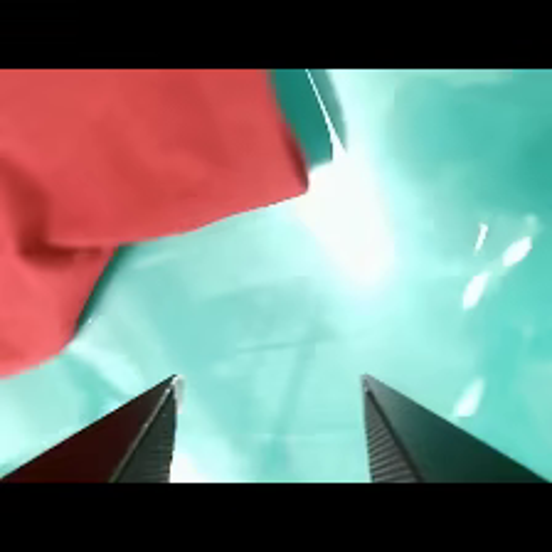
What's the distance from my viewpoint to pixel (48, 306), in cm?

29 centimetres

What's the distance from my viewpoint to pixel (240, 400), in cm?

29 centimetres

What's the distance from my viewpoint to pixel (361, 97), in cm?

19 centimetres

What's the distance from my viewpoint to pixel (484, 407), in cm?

24 centimetres

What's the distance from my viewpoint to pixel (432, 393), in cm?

24 centimetres

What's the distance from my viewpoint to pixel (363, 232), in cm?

21 centimetres

